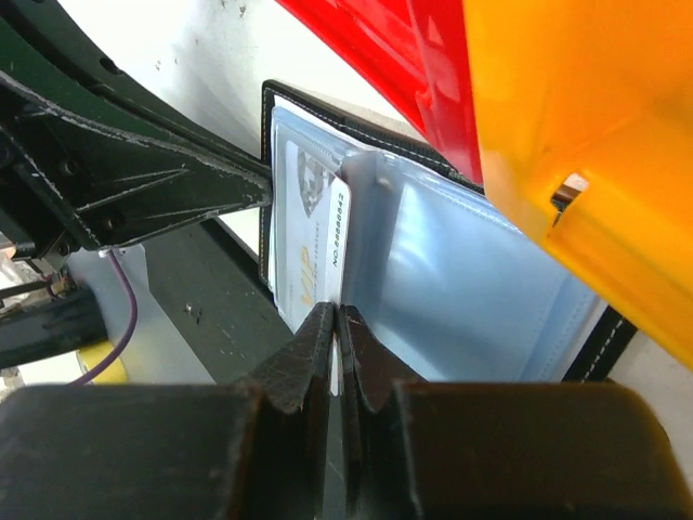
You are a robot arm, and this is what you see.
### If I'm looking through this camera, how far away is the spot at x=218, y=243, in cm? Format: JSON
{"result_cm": 26.9}

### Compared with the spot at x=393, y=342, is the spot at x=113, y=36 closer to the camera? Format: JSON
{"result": false}

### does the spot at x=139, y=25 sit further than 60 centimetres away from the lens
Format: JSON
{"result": false}

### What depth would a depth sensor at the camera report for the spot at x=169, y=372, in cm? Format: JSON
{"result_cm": 44.5}

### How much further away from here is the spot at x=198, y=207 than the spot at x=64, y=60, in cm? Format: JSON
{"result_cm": 3.5}

